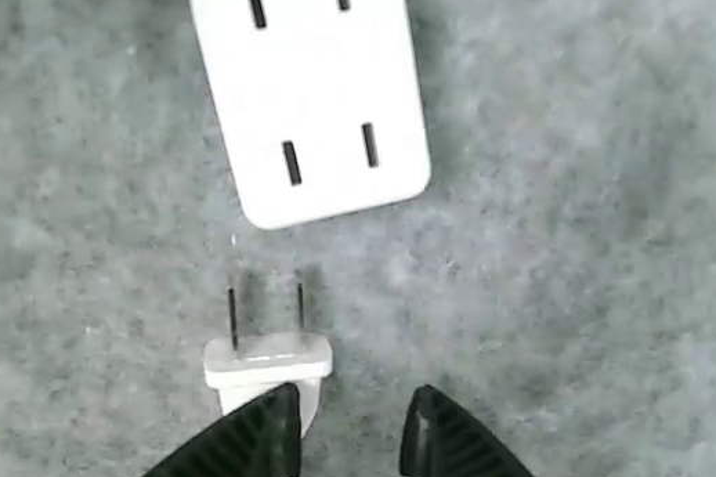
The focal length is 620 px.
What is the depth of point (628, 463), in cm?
14.6
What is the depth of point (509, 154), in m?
0.117
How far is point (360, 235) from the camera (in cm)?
11.9
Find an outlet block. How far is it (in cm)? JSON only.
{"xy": [310, 90], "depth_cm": 9.2}
